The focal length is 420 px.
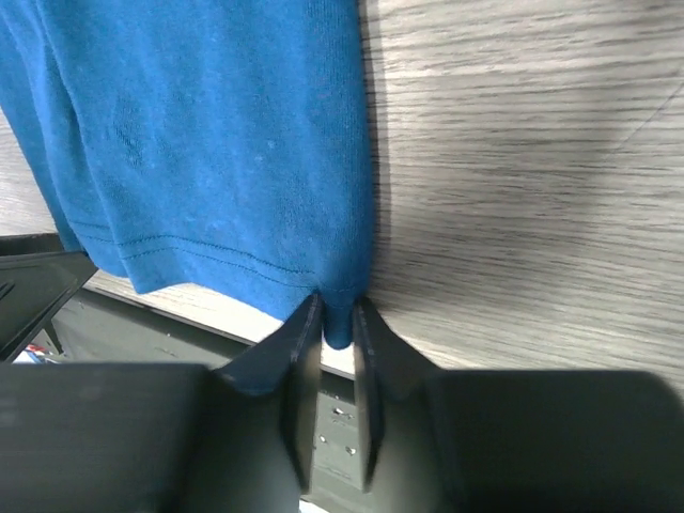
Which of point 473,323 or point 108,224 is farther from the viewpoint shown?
point 108,224

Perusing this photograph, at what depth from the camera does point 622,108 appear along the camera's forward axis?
0.083 m

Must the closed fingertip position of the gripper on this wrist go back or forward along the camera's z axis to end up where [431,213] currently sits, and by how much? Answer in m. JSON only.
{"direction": "back", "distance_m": 0.030}

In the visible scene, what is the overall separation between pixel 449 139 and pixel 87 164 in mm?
157

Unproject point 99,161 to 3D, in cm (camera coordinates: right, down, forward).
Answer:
(-10.0, -3.9, 17.0)

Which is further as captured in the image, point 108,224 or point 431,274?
point 108,224

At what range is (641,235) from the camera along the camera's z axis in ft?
0.305

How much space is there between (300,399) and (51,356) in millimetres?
438

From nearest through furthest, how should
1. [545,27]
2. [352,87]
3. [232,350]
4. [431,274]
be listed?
[545,27], [352,87], [431,274], [232,350]

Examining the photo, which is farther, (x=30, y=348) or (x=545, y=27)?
(x=30, y=348)

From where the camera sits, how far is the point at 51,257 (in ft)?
0.674

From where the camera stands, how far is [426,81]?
0.101 meters

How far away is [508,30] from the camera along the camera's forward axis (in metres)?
0.087

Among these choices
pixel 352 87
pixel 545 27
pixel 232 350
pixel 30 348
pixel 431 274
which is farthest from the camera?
pixel 30 348

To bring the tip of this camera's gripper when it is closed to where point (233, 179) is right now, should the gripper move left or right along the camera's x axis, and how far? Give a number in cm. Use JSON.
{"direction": "left", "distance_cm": 3.5}

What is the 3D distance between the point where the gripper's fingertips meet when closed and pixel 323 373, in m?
0.053

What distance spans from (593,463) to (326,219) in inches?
4.08

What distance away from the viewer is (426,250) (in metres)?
0.126

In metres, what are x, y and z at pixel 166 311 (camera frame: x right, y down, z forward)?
(-0.106, 0.033, 0.249)

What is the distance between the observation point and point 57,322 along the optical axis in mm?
361

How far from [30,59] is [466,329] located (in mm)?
198

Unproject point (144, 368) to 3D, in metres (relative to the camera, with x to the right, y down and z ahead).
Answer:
(-0.017, 0.010, 0.035)

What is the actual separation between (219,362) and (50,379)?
0.209 m

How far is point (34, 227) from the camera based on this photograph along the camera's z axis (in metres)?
0.293

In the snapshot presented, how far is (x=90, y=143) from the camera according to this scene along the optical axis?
16.8cm

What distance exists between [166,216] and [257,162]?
6.1 centimetres

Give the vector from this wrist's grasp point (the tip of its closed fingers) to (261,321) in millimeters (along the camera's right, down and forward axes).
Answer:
(-35, 12, 45)
